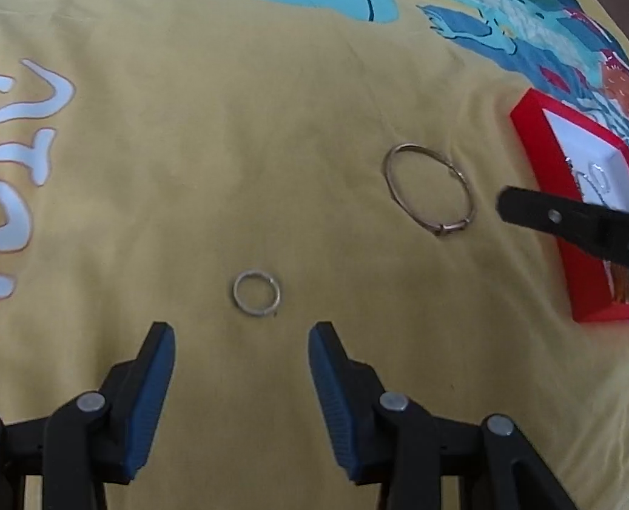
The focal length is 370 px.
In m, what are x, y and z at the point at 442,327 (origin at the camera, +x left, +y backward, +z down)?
(-0.067, -0.182, 0.037)

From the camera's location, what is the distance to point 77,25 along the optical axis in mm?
208

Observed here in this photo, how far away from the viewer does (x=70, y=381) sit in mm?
117

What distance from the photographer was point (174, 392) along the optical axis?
5.15 inches

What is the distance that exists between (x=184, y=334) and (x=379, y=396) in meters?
0.089

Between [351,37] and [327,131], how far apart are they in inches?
5.11

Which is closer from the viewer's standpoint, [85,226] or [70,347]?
[70,347]

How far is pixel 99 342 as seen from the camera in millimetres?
128

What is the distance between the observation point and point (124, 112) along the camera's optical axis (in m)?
0.184

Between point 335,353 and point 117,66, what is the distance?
0.226 m

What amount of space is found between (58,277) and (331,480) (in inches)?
5.73

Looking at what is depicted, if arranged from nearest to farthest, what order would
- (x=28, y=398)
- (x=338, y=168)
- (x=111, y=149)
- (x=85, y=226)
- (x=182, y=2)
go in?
1. (x=28, y=398)
2. (x=85, y=226)
3. (x=111, y=149)
4. (x=338, y=168)
5. (x=182, y=2)

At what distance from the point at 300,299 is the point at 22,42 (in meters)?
0.276

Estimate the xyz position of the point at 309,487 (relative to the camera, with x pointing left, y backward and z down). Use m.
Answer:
(-0.002, -0.129, 0.094)

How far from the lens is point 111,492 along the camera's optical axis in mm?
103

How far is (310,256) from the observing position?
0.179 m

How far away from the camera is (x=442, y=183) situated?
233 mm

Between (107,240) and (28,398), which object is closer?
(28,398)

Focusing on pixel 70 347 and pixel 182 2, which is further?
pixel 182 2

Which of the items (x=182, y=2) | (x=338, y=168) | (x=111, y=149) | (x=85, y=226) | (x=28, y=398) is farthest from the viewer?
(x=182, y=2)

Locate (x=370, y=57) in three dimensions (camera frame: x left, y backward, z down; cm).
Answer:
(-5.2, -27.4, -15.9)

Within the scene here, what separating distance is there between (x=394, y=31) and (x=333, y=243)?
0.258 meters

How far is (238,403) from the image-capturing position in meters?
0.137
